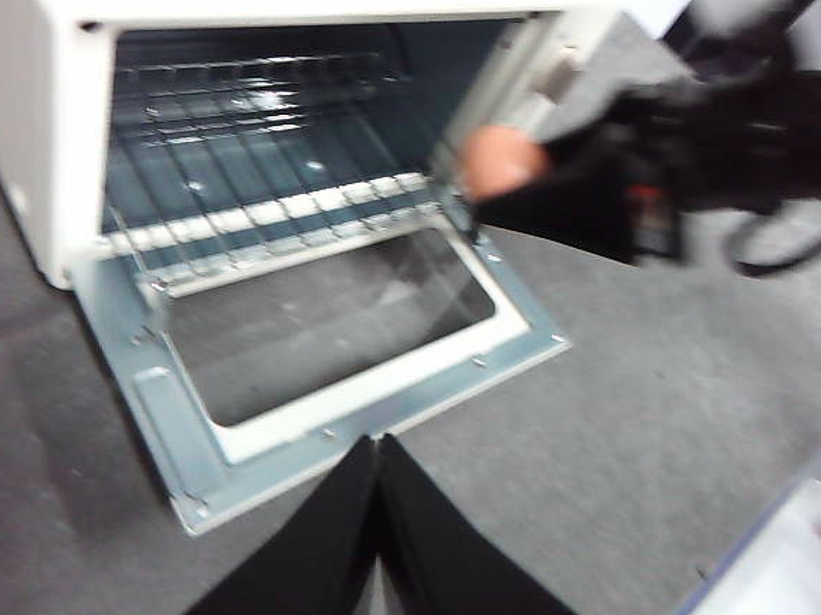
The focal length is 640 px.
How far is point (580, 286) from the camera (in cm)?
57.6
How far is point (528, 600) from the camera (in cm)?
6.8
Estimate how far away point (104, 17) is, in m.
0.240
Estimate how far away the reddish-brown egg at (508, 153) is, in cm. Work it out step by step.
Actual span: about 4.6 cm
Opposite edges: (463, 172), (535, 143)
Apparent span = sqrt((535 - 463)^2 + (172 - 143)^2) = 78 px
Distance = focal length * actual span / apparent span = 640 * 4.6 / 78 = 37.7 cm
